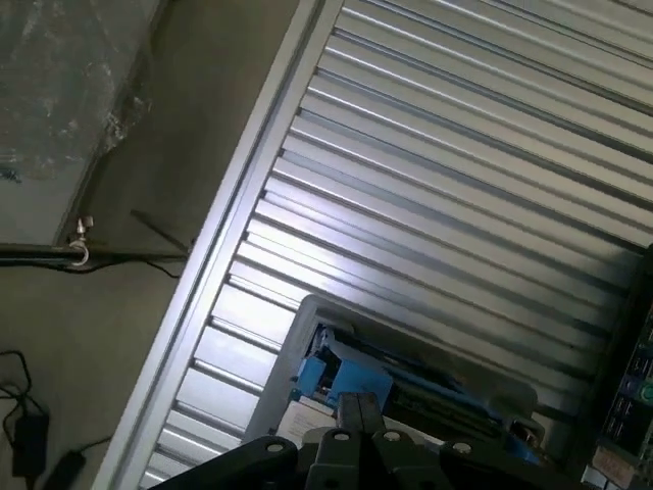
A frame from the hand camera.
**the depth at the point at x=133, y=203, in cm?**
~120.7 centimeters

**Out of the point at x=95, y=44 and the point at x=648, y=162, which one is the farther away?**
The point at x=95, y=44

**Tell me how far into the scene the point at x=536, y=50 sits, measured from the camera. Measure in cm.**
~35.6 centimeters

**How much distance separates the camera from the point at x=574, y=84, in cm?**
~35.3 centimeters

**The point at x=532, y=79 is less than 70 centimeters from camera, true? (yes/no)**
Yes

